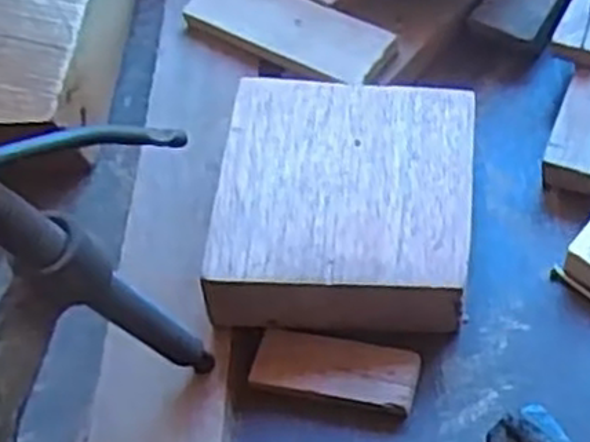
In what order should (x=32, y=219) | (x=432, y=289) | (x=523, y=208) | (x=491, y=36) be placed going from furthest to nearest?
(x=491, y=36), (x=523, y=208), (x=432, y=289), (x=32, y=219)

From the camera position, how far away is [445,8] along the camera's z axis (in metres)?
0.40

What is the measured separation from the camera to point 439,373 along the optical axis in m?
0.33

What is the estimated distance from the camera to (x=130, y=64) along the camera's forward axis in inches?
17.28

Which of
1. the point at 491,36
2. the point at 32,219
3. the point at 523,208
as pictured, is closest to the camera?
the point at 32,219

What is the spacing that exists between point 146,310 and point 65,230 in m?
0.05

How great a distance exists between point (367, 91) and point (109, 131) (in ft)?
0.45

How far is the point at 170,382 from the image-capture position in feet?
1.09

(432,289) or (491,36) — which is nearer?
(432,289)

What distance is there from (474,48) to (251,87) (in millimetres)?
110

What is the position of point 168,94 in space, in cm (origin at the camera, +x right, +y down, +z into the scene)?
(-5.3, -5.4, 41.1)

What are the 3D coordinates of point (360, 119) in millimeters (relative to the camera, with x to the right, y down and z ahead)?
(25, -38, 347)

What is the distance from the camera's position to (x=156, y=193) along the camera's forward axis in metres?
0.38

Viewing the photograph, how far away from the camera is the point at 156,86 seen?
16.39 inches

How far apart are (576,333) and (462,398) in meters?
0.05

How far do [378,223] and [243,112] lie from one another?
0.07 meters

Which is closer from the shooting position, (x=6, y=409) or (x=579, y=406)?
(x=6, y=409)

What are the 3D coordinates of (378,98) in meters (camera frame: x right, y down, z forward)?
(0.032, -0.046, 0.352)

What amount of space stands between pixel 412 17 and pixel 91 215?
0.16 metres

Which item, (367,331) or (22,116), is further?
(22,116)

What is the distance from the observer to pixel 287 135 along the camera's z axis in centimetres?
34.4

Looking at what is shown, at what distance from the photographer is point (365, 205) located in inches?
12.85

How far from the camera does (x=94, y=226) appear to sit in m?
0.40
